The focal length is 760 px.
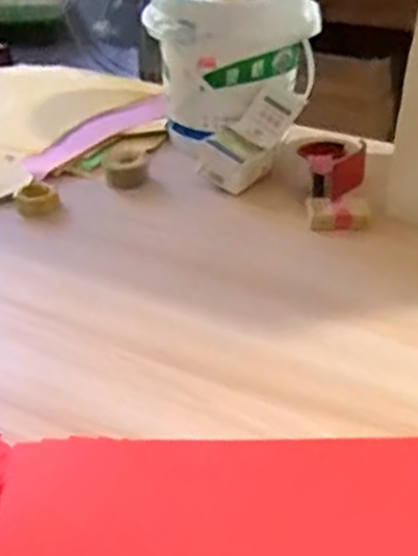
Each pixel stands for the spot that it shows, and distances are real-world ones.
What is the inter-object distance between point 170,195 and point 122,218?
10.3 cm

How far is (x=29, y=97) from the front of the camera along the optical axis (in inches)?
59.90

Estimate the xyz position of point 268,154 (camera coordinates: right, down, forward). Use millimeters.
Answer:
(93, -191, 1216)

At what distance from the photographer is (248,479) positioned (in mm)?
480

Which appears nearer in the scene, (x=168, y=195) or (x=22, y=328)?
(x=22, y=328)

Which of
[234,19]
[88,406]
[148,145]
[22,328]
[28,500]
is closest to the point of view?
[28,500]

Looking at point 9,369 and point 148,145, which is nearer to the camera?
point 9,369

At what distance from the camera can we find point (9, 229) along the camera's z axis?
1.12 metres

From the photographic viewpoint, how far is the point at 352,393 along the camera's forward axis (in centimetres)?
86.5

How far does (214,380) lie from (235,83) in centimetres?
56.6

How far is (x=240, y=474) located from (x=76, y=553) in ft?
0.38

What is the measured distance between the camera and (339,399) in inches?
33.94

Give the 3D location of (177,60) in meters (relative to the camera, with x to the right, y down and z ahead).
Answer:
(-0.051, -0.345, 1.252)

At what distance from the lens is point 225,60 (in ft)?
3.98

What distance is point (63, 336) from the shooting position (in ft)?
3.00

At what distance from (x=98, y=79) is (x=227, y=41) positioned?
1.621 ft

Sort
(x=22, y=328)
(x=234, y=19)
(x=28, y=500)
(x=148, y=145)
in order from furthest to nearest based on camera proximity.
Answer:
(x=148, y=145), (x=234, y=19), (x=22, y=328), (x=28, y=500)

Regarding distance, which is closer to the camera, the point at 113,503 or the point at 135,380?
the point at 113,503

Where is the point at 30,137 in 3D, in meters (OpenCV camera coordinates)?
(-0.338, -0.262, 1.451)

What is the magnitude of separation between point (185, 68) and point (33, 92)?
41.8 cm

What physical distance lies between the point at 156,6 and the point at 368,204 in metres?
0.48

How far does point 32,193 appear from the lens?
1.16 m

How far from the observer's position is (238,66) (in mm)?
1233
